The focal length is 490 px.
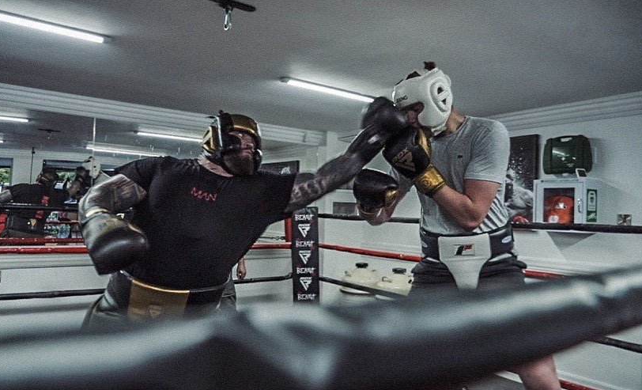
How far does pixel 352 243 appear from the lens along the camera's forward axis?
296 inches

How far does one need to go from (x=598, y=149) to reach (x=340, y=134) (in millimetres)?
3681

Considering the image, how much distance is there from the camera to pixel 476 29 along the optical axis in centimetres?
324

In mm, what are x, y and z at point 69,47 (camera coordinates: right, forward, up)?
(-1935, 3782, 1140)

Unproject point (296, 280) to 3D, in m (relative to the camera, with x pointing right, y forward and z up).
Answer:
(-0.21, 4.25, -0.74)

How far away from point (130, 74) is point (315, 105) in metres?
2.04

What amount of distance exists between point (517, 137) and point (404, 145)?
4.49m

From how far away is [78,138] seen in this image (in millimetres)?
5721

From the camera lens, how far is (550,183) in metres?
4.99

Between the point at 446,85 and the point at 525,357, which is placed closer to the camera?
the point at 525,357

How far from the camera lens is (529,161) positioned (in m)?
5.40

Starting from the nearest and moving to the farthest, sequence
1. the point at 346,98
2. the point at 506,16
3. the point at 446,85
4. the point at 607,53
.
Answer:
the point at 446,85, the point at 506,16, the point at 607,53, the point at 346,98

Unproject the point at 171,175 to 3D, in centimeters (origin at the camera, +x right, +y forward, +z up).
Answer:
(-48, 159, 6)

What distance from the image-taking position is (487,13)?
3.00 metres

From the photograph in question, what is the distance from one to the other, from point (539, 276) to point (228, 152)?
1631mm

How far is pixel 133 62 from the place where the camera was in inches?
163

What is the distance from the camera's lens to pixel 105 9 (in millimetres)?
3069

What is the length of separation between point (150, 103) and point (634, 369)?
5321 millimetres

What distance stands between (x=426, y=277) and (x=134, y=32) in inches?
112

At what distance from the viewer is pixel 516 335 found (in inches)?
9.7

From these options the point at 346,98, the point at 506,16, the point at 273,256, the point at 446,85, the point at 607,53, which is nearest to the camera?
the point at 446,85

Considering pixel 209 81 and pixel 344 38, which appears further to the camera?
pixel 209 81

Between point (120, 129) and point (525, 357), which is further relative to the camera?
point (120, 129)
